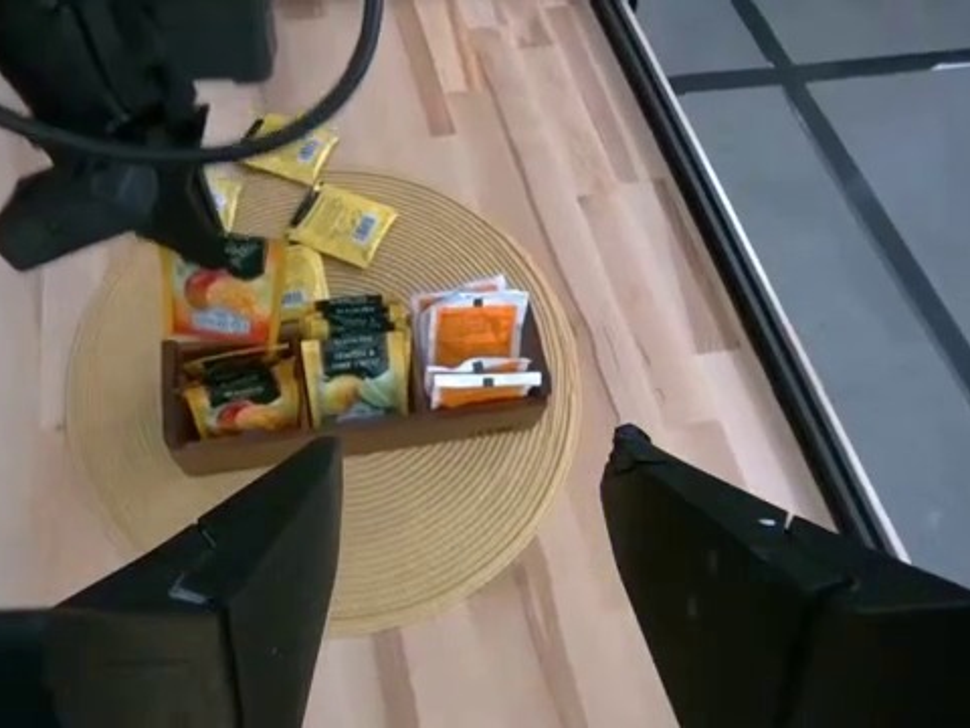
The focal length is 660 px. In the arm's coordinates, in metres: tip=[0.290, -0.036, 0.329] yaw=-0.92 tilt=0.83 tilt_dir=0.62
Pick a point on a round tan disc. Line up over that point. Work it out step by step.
Round tan disc: pixel (447, 502)
Going straight down, the gripper lands at: (423, 636)
Offset right in the picture ~ 0.017 m
Offset up in the picture ~ 0.085 m
Picture right, in the arm's axes = (cos(yaw), sin(yaw)) = (cos(-0.92), sin(-0.92)) = (0.606, -0.796)
Picture up, in the arm's axes = (-sin(yaw), cos(yaw)) = (0.796, 0.606)
Move = offset right * picture right + offset up * picture up = 0.017 * (0.606, -0.796) + 0.085 * (0.796, 0.606) = (0.078, 0.038) m
Goal = tip + move = (0.290, -0.036) + (0.078, 0.038) = (0.368, 0.002) m
Length of the move = sqrt(0.078**2 + 0.038**2) = 0.087 m
Already lined up (within 0.02 m)? 0.087 >= 0.02, so no
